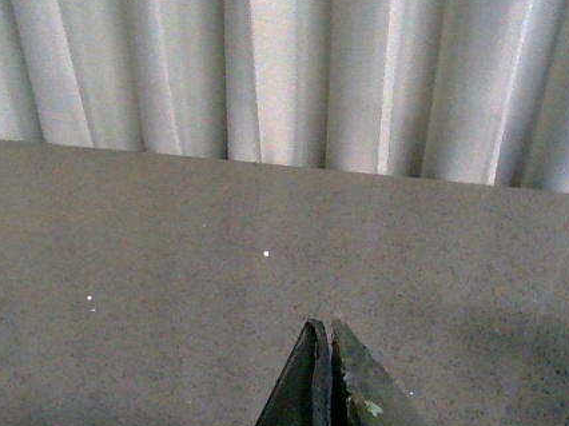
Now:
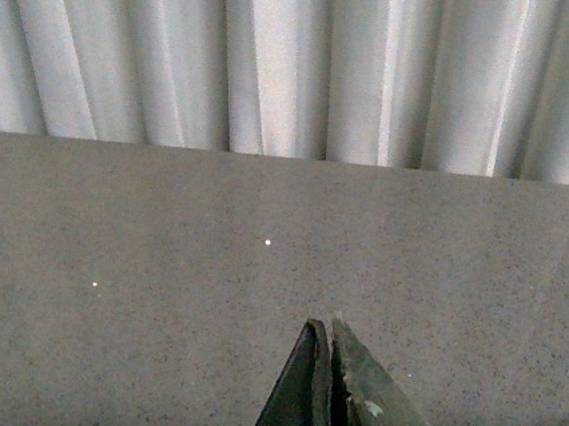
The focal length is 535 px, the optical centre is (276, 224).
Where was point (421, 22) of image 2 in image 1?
[421, 28]
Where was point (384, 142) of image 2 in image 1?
[383, 150]
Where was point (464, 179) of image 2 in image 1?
[465, 188]
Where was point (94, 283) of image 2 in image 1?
[88, 297]
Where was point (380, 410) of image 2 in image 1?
on the gripper
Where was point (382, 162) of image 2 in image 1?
[382, 170]
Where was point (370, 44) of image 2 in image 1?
[370, 51]
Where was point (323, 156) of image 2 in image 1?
[322, 165]
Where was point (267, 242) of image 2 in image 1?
[265, 253]
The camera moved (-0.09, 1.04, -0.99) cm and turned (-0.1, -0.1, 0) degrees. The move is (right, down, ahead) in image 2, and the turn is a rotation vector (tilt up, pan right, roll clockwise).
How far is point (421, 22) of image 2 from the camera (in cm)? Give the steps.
Match in image 1: (421, 28)
Lens distortion: small
With the camera's turn undone = (421, 28) rotated by (0.1, 0.1, 0) degrees = (422, 27)
Disparity in y = 27 - 22 = 5 px, too small to triangulate
Estimated depth ~ 62.3 cm
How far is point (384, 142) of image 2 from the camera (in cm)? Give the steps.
Match in image 1: (383, 150)
Lens distortion: small
With the camera's turn undone = (383, 150) rotated by (0.1, 0.1, 0) degrees = (384, 149)
Disparity in y = 149 - 142 = 7 px, too small to triangulate
Estimated depth ~ 69.8 cm
